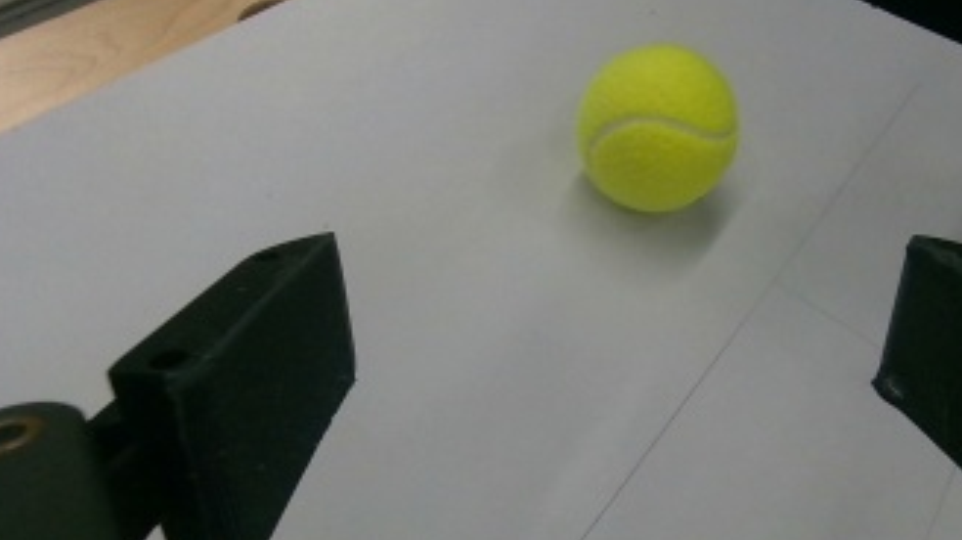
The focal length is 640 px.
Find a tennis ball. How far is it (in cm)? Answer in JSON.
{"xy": [658, 112], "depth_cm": 23.3}
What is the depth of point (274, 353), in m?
0.078
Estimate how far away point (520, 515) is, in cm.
20.2
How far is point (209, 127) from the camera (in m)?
0.285
